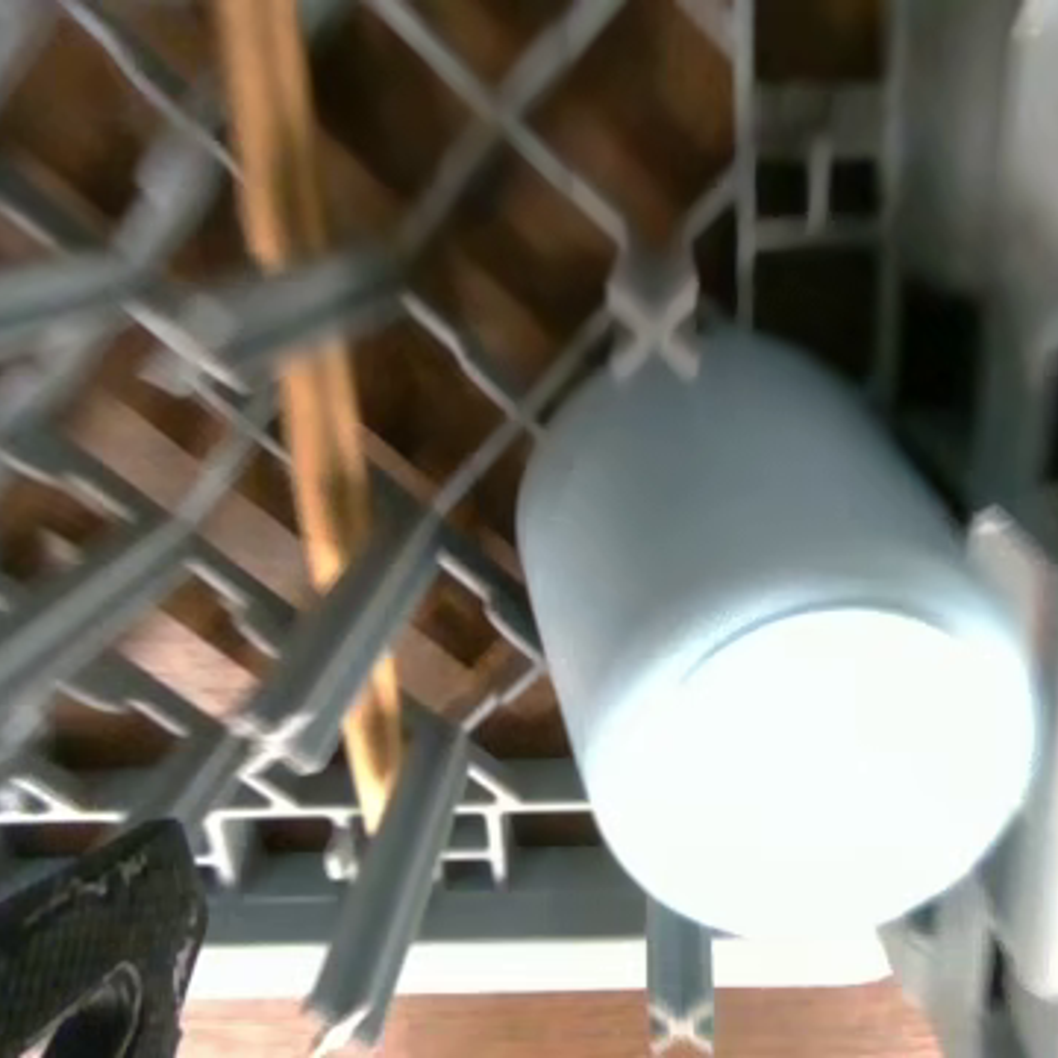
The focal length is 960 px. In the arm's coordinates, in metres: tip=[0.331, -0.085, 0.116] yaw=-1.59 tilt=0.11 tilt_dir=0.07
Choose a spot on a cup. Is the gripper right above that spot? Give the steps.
Cup: pixel (771, 662)
Going straight down, the gripper lands at: (663, 769)
Error right in the picture ≈ 0.013 m
Error up in the picture ≈ 0.013 m
Picture right, in the arm's axes = (cos(yaw), sin(yaw)) = (cos(-1.59), sin(-1.59)) = (-0.019, -1.000)
Picture up, in the arm's axes = (-sin(yaw), cos(yaw)) = (1.000, -0.019)
Move = error right * picture right + error up * picture up = 0.013 * (-0.019, -1.000) + 0.013 * (1.000, -0.019) = (0.013, -0.013) m
Target = tip + move = (0.331, -0.085) + (0.013, -0.013) = (0.344, -0.098) m
Length of the move = sqrt(0.013^2 + (-0.013)^2) = 0.018 m
Lined up (within 0.02 m)? 0.018 < 0.02, so yes
